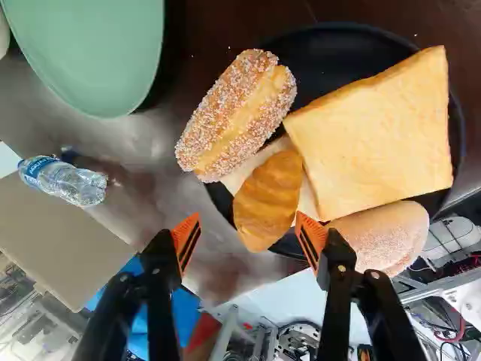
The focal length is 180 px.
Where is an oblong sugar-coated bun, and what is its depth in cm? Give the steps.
Pixel: (386, 235)
Edges: (374, 208), (392, 276)
Size in the image = sqrt((392 - 374)^2 + (276 - 208)^2) = 70 px
Physical size ≈ 6.5 cm
Depth = focal length * physical size / size in the image = 180 * 6.5 / 70 = 16.7 cm
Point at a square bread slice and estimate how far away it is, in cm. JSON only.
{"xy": [371, 141], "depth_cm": 14.3}
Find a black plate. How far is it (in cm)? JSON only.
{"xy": [329, 56], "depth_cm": 14.7}
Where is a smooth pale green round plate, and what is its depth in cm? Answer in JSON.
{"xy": [92, 49], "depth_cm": 20.7}
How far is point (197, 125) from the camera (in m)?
0.144
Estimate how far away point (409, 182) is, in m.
0.152
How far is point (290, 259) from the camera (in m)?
0.290
